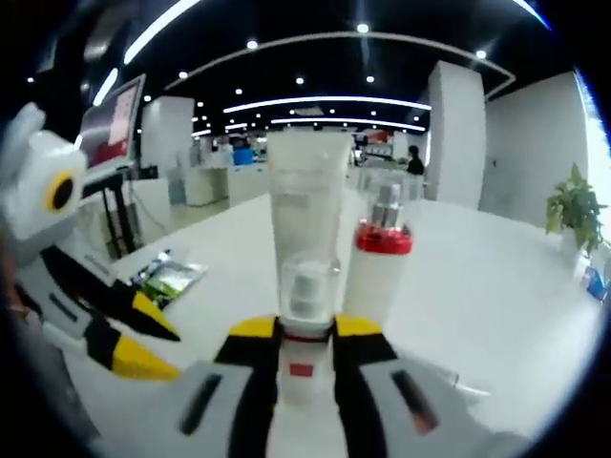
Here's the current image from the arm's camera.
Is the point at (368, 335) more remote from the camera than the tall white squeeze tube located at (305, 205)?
No.
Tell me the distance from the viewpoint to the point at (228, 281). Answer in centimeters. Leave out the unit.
26.9
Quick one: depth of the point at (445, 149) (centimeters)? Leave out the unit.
189.9
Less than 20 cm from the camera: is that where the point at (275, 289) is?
No.
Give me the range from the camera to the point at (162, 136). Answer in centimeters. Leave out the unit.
297.1
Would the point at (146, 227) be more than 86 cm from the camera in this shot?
Yes.
